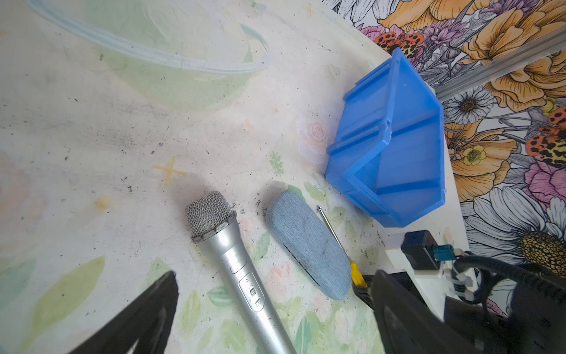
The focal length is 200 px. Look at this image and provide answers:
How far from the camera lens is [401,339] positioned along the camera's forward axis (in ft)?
0.261

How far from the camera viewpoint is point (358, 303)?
316 millimetres

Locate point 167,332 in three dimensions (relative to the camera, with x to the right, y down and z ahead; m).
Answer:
(-0.047, 0.064, 0.085)

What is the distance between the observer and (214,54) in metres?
0.288

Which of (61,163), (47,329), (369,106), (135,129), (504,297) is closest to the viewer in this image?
(47,329)

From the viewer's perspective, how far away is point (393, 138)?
17.39 inches

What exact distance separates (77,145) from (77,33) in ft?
0.384

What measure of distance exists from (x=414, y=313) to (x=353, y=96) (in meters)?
0.396

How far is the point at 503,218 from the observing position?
1.884 ft

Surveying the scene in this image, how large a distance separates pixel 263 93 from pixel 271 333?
0.296 m

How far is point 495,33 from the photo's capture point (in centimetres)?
54.6

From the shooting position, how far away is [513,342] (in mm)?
188

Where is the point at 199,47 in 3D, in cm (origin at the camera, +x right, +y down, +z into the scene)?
(-10.9, -16.3, 27.9)

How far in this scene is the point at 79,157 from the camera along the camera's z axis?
0.613 ft

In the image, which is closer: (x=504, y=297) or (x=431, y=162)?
(x=431, y=162)

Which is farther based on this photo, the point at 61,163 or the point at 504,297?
the point at 504,297

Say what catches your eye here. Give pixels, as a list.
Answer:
- screwdriver shaft (332, 233)

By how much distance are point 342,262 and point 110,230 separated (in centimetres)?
27.0
